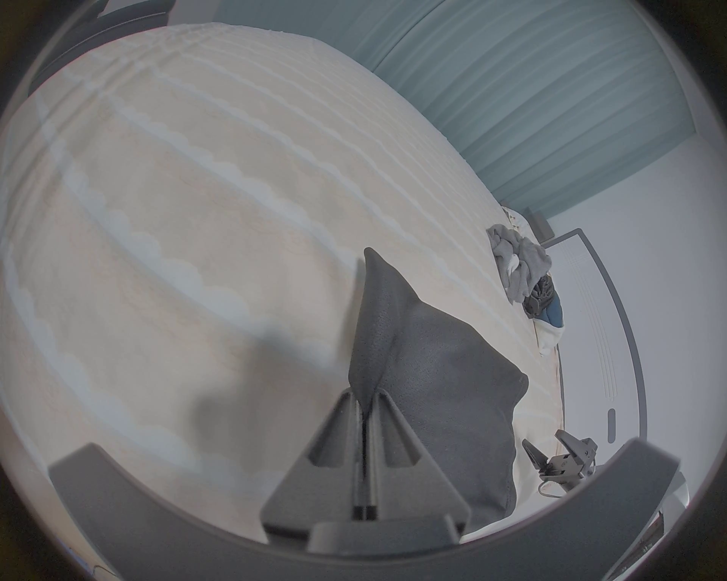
Are the camera and the surface at (x=422, y=221) separated by more than 10 cm? Write 1 for yes and 0 for no.

1

is the camera less than 31 cm away from the surface at (x=303, y=156)
Write 1 for yes and 0 for no.

1

How far is the surface at (x=288, y=319) from where the picture was taken? Round it. Tell me briefly.

Looks like 11 cm.

Tell me the distance from the viewpoint to the surface at (x=433, y=191). Round it. Answer in a sentence.

The surface at (x=433, y=191) sits about 32 cm away.

Is the camera more than 6.5 cm away from the surface at (x=298, y=405)? Write 1 for yes and 0 for no.

1

Is the surface at (x=269, y=372) at less than 22 cm from the camera? Write 1 for yes and 0 for no.

1

How far is the surface at (x=268, y=337) from me, looking through this camera? Round it. Tell me briefly.

10 cm from the camera.

